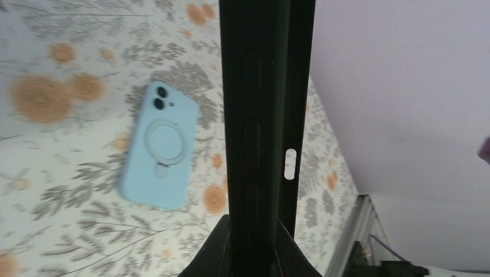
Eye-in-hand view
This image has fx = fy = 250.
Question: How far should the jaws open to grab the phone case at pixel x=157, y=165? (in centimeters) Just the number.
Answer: 7.4

